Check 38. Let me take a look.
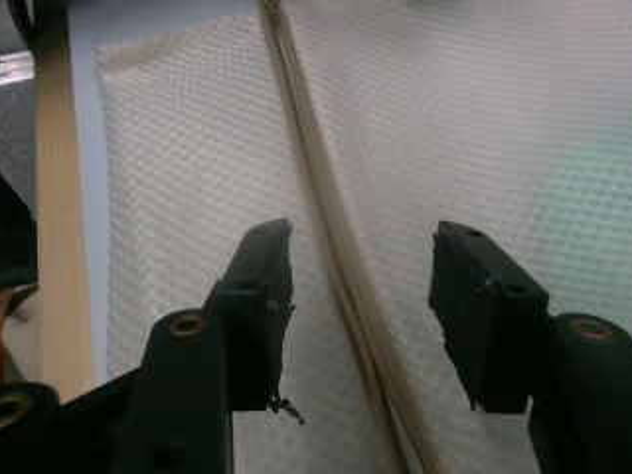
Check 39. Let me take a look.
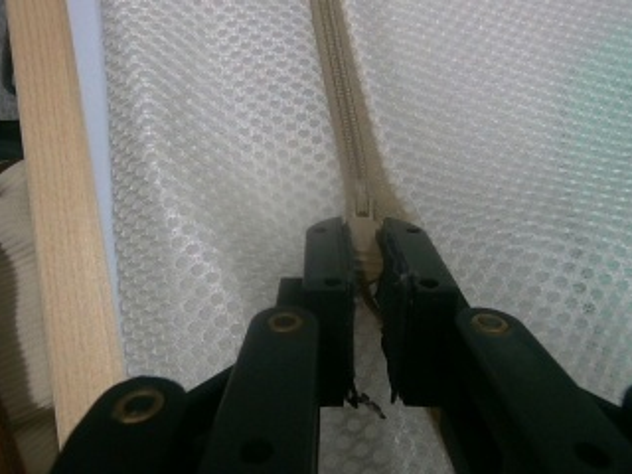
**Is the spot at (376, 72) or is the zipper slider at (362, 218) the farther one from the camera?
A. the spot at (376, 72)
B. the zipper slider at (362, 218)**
A. the spot at (376, 72)

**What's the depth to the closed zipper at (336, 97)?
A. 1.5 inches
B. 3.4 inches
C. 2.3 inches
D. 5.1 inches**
D. 5.1 inches

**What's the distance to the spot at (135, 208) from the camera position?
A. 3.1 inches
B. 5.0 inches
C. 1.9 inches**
B. 5.0 inches

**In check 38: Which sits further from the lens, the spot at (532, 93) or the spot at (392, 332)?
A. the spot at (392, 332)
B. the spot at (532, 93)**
B. the spot at (532, 93)

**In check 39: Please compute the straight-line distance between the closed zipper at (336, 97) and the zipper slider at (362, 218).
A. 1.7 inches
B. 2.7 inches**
A. 1.7 inches

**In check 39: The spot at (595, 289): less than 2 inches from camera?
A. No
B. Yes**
A. No

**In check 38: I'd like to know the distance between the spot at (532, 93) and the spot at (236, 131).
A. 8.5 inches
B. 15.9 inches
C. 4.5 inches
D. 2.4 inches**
C. 4.5 inches

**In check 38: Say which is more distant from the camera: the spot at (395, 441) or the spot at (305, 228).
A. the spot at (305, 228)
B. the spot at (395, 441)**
A. the spot at (305, 228)

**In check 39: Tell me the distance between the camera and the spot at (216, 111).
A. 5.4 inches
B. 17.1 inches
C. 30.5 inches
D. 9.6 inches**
A. 5.4 inches

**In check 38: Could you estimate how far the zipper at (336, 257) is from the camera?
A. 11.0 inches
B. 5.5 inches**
B. 5.5 inches

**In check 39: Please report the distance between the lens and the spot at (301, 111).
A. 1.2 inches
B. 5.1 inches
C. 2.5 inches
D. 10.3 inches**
B. 5.1 inches

